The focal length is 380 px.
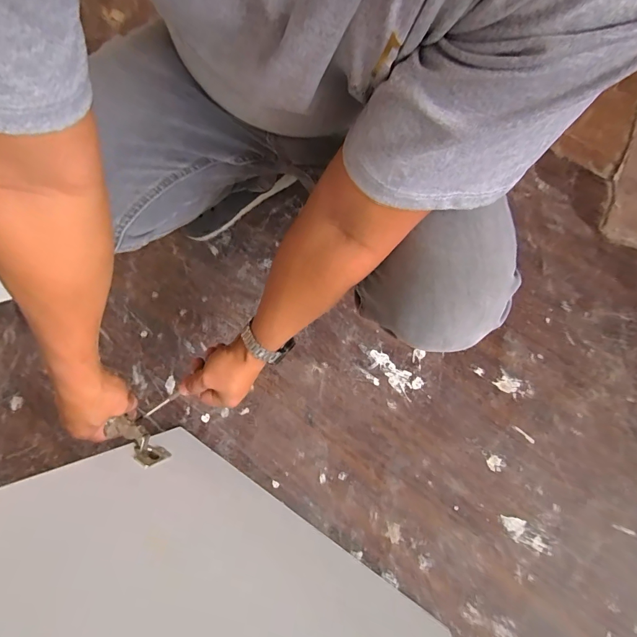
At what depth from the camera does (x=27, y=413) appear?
638mm

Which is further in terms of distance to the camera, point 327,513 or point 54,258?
point 327,513

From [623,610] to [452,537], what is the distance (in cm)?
26.0

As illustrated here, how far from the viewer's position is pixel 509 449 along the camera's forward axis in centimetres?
59.4

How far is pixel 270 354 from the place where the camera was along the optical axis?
1.509 feet

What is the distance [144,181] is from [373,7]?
278mm

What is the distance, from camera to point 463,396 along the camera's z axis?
62.7 centimetres

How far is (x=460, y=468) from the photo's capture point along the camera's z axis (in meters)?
0.59

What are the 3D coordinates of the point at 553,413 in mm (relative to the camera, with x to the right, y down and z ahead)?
(376, 152, 601)

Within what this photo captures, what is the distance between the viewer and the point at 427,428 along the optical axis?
23.57 inches

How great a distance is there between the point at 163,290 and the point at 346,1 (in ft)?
1.90

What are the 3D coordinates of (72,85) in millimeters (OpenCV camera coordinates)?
(-155, -147, 236)

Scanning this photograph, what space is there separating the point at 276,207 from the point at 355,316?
0.858 feet

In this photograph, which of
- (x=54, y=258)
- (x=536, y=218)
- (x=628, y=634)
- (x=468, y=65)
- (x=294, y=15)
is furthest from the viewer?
(x=536, y=218)

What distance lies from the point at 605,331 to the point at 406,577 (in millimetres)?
532

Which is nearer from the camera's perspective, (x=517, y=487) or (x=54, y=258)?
(x=54, y=258)

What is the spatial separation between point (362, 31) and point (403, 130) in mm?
56

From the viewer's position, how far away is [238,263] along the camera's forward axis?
694mm

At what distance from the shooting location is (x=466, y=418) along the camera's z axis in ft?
2.01

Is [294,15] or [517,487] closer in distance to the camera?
[294,15]

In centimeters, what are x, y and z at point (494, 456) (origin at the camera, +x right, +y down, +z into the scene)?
(28.1, 22.1, 60.0)

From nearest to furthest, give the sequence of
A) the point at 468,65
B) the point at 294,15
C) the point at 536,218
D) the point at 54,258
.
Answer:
the point at 468,65 → the point at 294,15 → the point at 54,258 → the point at 536,218

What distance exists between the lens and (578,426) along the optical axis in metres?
0.60
